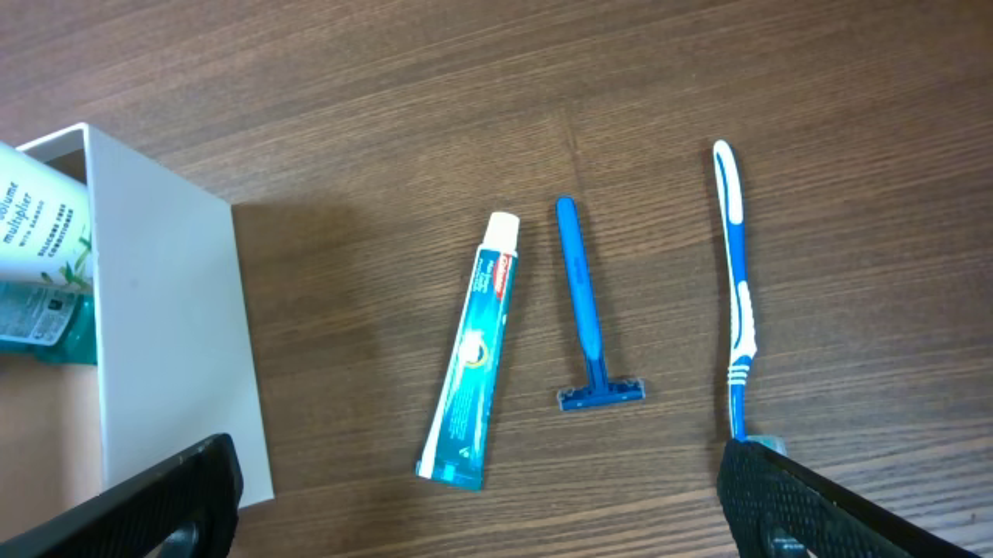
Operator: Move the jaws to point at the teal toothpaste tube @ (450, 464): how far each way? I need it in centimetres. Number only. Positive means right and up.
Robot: (-2.2, -12.2)
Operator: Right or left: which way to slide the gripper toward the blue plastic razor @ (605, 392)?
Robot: right
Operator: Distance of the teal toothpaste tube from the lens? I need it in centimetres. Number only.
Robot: 25.6
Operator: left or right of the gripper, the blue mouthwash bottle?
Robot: left
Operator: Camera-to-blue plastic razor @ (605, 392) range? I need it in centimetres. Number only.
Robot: 24.7
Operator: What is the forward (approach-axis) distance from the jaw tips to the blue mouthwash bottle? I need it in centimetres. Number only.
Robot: 16.2
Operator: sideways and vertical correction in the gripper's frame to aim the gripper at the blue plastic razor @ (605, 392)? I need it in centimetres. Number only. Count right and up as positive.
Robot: (5.5, -8.3)
